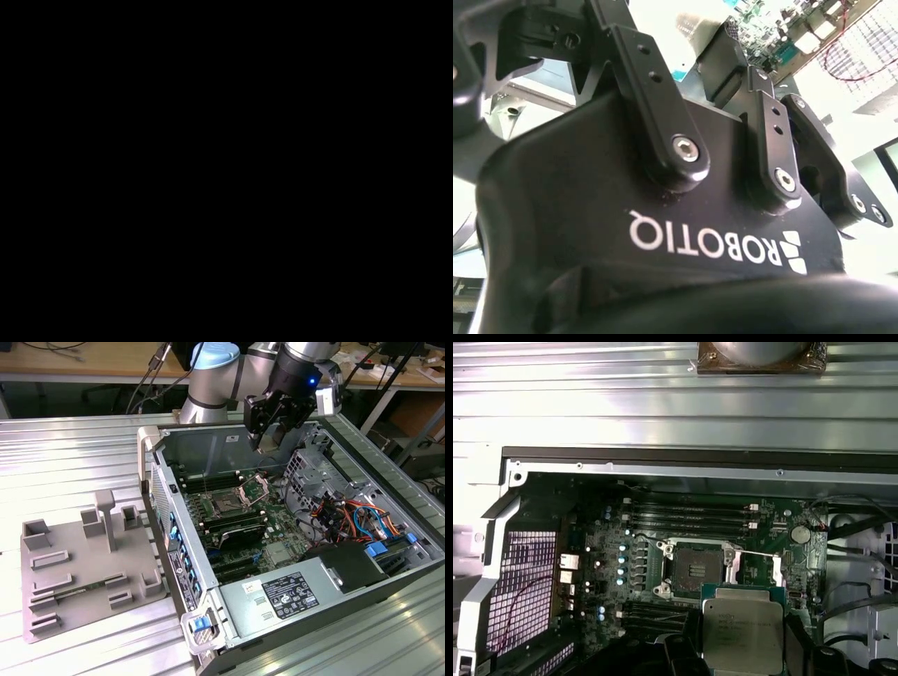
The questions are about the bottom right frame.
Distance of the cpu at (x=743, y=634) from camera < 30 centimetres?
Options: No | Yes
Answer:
Yes
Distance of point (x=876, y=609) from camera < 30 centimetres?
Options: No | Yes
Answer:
Yes
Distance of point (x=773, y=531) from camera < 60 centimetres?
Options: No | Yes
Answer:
Yes
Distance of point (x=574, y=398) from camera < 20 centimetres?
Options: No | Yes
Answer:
No
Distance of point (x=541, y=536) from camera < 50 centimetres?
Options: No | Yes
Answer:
Yes
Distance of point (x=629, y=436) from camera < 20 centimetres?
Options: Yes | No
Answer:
No
